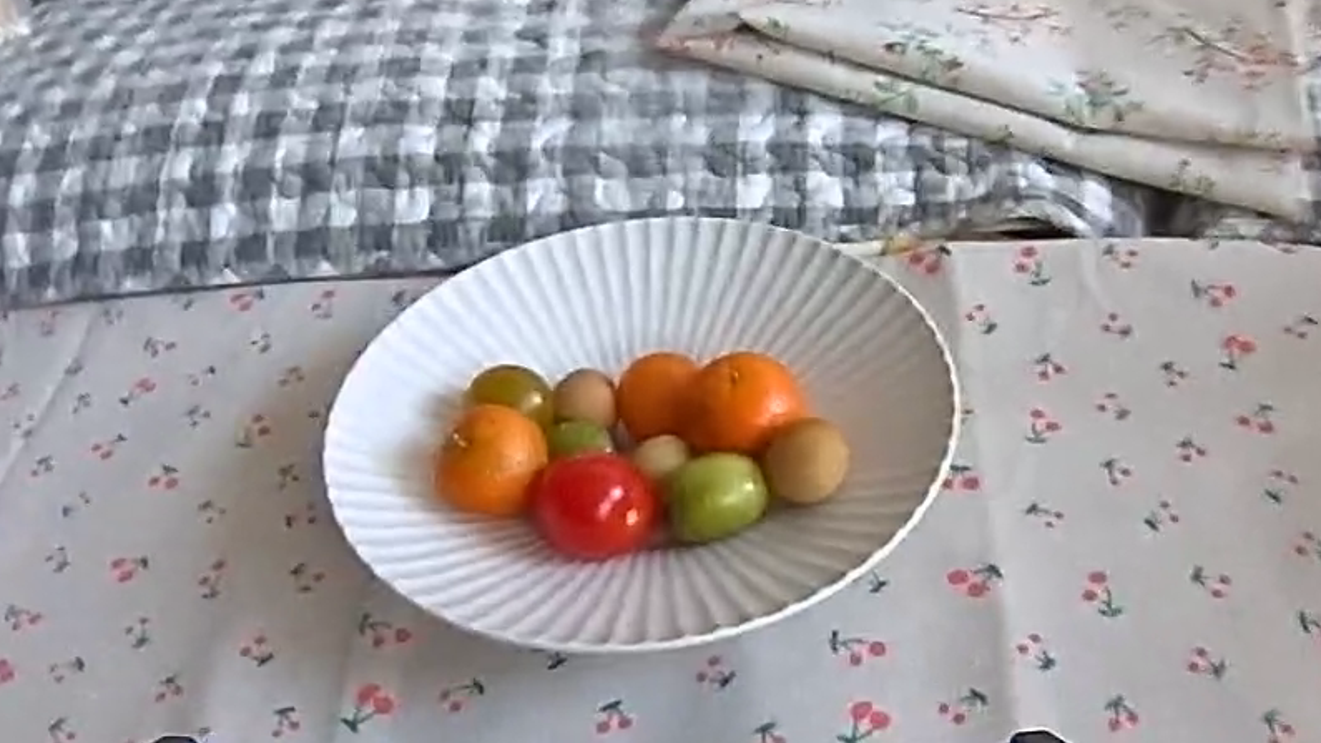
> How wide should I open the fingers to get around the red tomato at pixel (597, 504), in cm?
4.2 cm
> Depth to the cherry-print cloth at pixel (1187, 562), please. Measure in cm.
37.6 cm
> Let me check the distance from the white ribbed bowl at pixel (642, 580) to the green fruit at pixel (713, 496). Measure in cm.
3.5 cm
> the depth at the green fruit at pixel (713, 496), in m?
0.389 m
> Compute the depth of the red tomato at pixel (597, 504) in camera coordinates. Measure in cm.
38.7 cm
